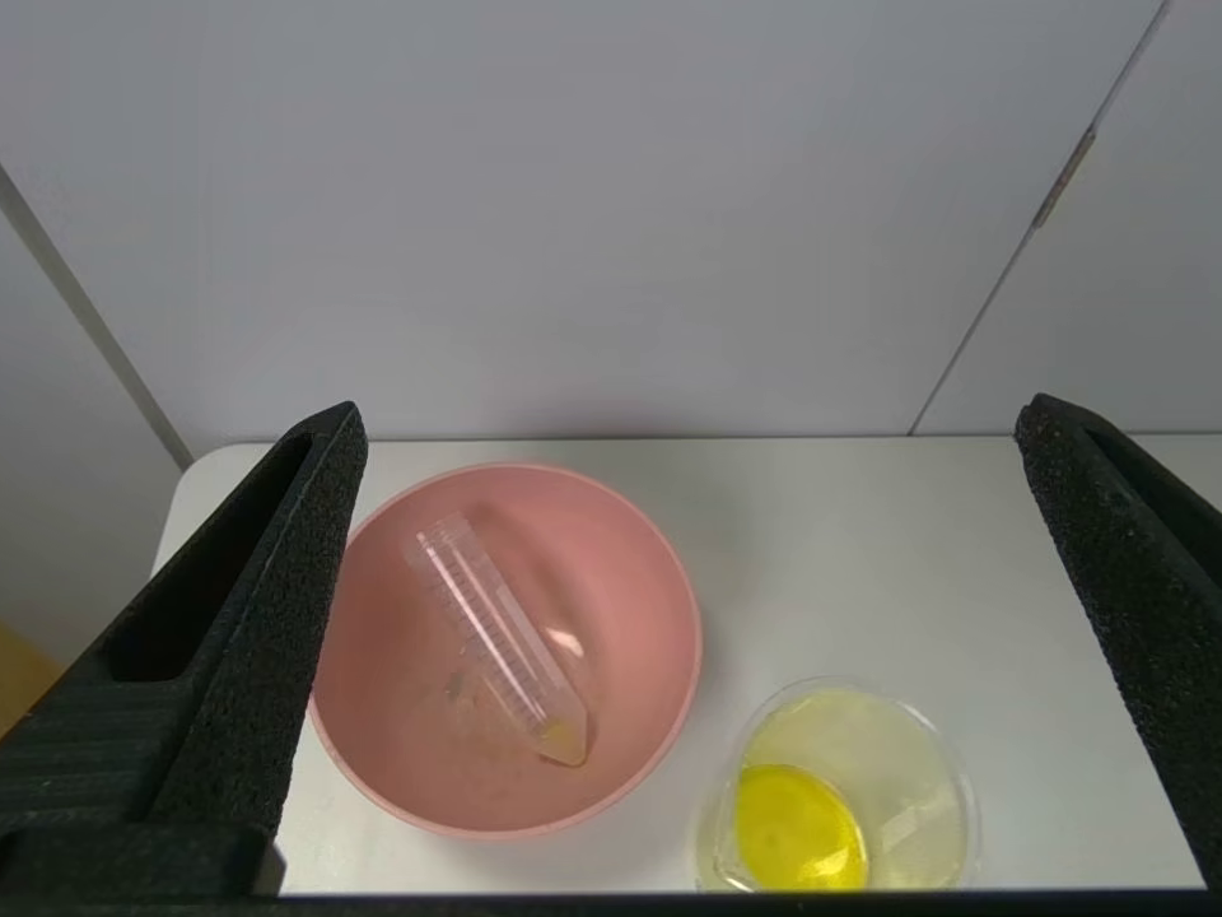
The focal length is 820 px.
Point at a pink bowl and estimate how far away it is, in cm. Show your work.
Position in the image: (433, 759)
Opposite edges: (469, 835), (555, 467)
Size in the image = sqrt((555 - 469)^2 + (835 - 467)^2) = 378 px
Physical size ≈ 14.8 cm
Distance from the camera = focal length * physical size / size in the image = 820 * 14.8 / 378 = 32.1 cm
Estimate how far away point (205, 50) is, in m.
0.25
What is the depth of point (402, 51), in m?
0.26
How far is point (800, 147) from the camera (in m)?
0.30
